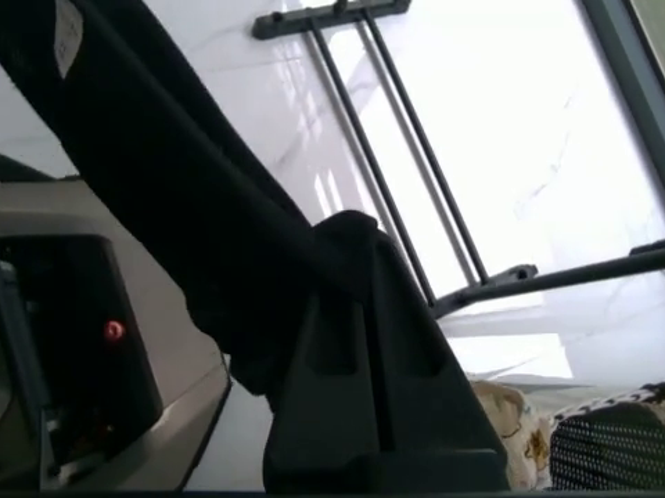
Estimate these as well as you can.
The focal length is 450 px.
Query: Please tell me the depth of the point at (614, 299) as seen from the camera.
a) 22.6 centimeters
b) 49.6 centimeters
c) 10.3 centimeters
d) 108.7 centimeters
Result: d
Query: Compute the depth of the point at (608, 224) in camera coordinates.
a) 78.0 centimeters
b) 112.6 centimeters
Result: b
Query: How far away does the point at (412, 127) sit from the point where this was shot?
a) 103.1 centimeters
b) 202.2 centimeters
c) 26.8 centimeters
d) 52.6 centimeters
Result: a
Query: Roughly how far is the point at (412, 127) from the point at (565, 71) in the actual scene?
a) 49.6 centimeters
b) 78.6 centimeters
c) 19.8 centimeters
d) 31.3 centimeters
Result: a
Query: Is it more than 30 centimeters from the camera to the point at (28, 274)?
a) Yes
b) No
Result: a
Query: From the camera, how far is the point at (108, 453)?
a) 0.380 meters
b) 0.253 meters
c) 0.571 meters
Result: c
